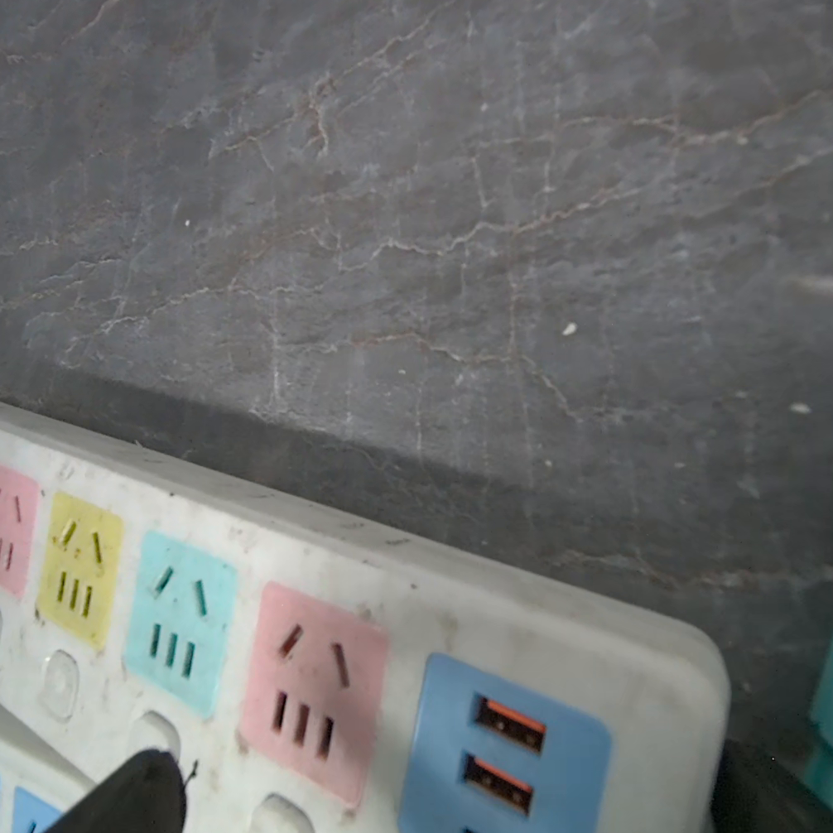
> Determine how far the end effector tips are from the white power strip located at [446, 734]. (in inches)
0.3 in
